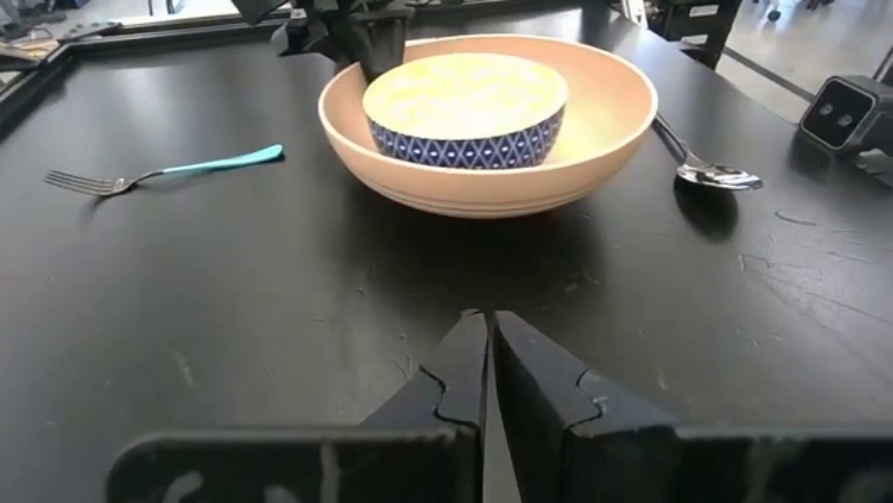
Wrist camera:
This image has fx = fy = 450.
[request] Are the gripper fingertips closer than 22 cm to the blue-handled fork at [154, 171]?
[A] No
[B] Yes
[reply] [A]
